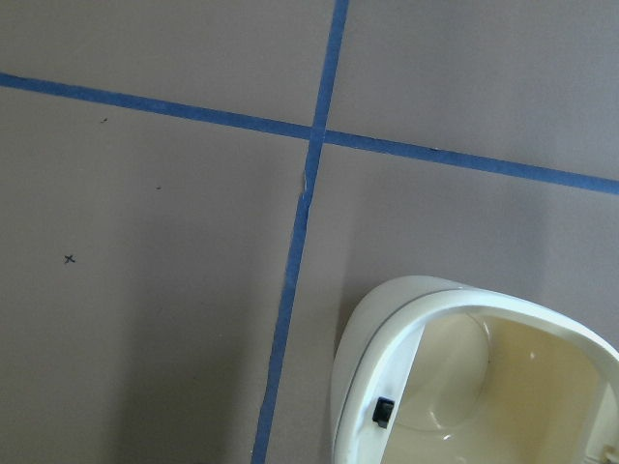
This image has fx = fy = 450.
Where along the depth axis is the cream bowl near [484, 377], counting from the camera? In cm, please. Use a full sentence.
Answer:
The distance between the lens and the cream bowl near [484, 377] is 33 cm.
For this image, is the point at [296, 41] less than 61 cm away from the camera? Return a boolean.
Answer:
true
How much distance separates the camera from the point at [377, 205]? In cm, please. Use a full sentence.
Answer:
The point at [377, 205] lies at roughly 34 cm from the camera.
Camera-to-point at [30, 193] range? In cm, please. Use a full sentence.
Answer:
The range from the camera to the point at [30, 193] is 34 cm.
From this vantage point, how far off is the point at [442, 408]? In cm, please. Use a full sentence.
Answer:
The distance between the lens and the point at [442, 408] is 33 cm.
camera to the point at [511, 219] distance pls
In cm, please. Use a full sentence.
Answer:
Along the camera's viewing axis, the point at [511, 219] is 34 cm out.
